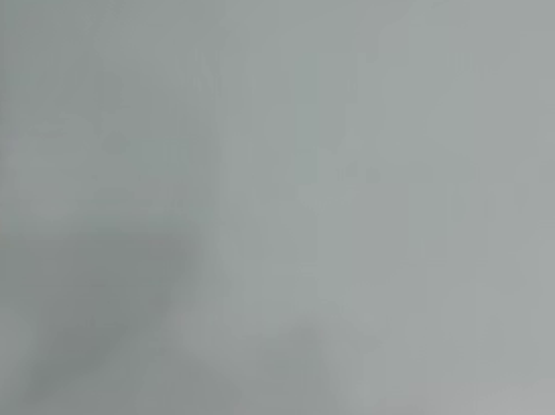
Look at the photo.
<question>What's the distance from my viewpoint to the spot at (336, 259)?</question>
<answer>~0.408m</answer>
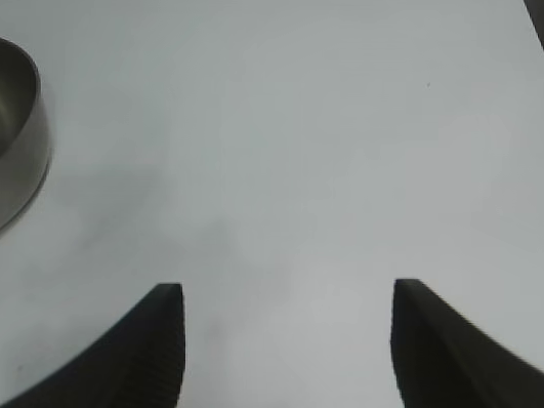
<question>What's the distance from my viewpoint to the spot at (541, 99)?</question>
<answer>~0.457m</answer>
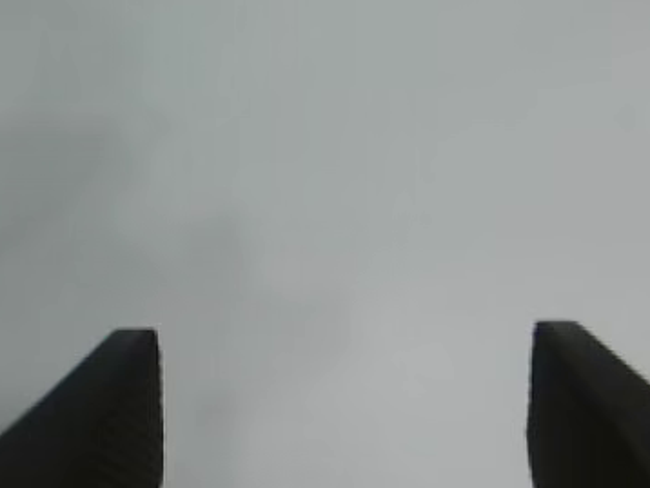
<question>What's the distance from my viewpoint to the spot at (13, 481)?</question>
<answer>~0.085m</answer>
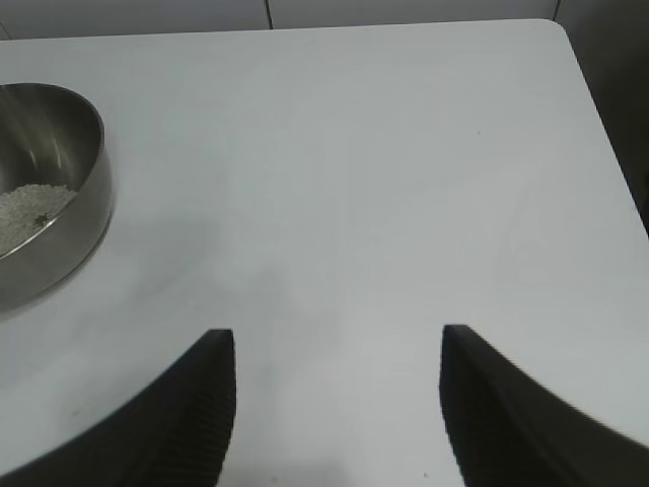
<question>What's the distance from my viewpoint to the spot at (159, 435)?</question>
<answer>~0.076m</answer>
